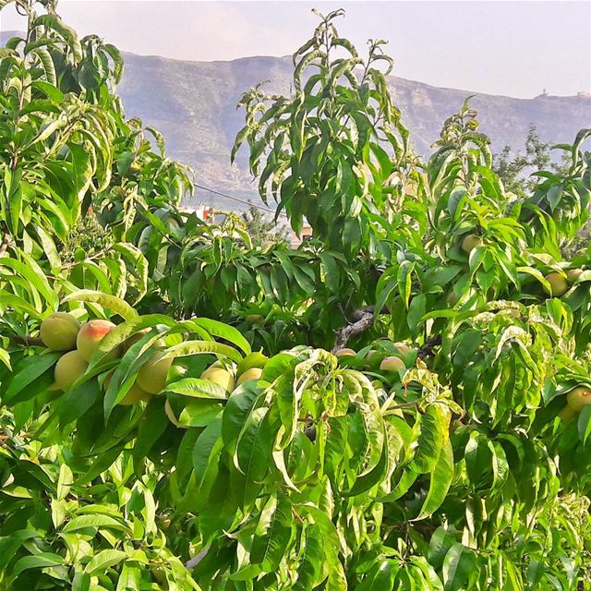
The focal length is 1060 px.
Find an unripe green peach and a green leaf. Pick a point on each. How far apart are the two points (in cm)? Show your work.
Unripe green peach: at (92, 336), depth ≈ 151.2 cm
Green leaf: at (439, 482), depth ≈ 153.7 cm
Gap in the image plane ≈ 53.9 cm
Depth gap = 153.7 - 151.2 = 2.5 cm
Distance = √(gap in the image plane² + depth gap²) = √(53.9² + 2.5²) = 54.0 cm
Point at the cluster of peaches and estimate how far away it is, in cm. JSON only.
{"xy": [147, 373], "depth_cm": 149.4}
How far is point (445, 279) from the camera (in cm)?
174.3
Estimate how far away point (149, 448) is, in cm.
150.1
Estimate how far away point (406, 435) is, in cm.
150.7
